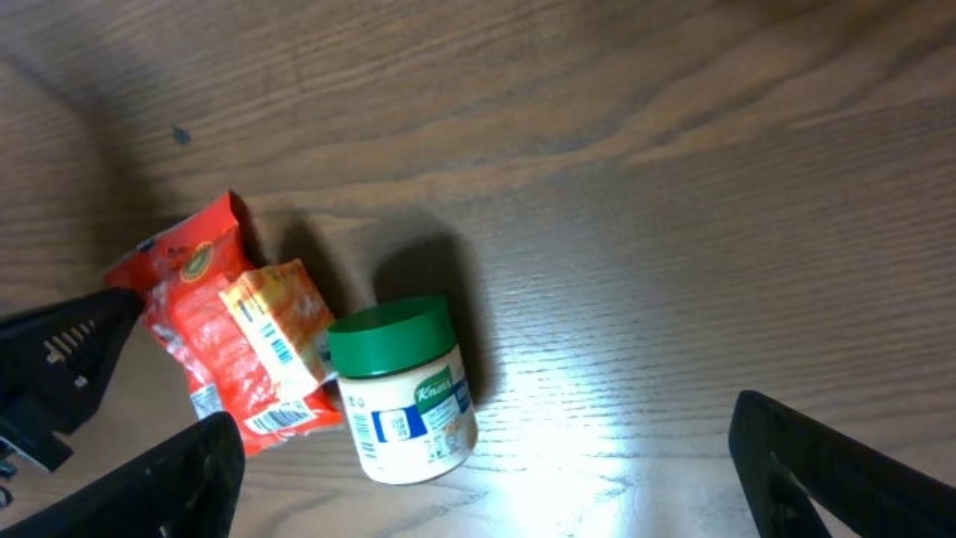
Give the depth of the jar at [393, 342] relative to the camera. In cm, please.

23.1 centimetres.

lateral offset of the jar from the gripper fingers? In cm, please.

Left: 3.9 centimetres.

